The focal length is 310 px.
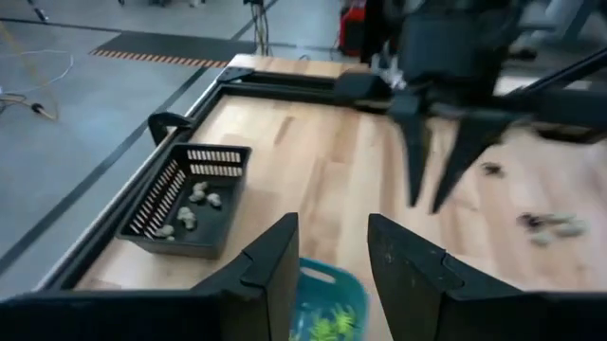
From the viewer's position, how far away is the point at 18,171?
1689mm

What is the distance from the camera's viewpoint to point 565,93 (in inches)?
7.26

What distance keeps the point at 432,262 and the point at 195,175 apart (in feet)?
1.356

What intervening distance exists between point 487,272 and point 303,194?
23.5cm

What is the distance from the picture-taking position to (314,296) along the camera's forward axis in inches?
12.08

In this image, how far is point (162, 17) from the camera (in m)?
3.325

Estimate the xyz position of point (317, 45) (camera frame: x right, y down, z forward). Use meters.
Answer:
(0.097, -1.122, 2.696)

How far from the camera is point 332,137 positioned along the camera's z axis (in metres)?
0.507

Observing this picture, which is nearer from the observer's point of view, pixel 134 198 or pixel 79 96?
pixel 134 198

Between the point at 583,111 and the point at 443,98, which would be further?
the point at 443,98

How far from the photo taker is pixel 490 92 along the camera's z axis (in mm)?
216

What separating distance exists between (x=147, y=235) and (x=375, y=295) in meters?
0.264

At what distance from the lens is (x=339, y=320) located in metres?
0.290

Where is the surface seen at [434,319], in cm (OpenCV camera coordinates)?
(2.6, 3.0, 6.2)

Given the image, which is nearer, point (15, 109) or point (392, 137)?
point (392, 137)

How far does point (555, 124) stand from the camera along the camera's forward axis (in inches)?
7.24

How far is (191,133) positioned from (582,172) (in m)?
0.600

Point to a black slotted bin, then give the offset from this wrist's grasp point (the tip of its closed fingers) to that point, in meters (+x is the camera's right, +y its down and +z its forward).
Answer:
(191, 205), offset (-0.162, 0.023, 0.296)
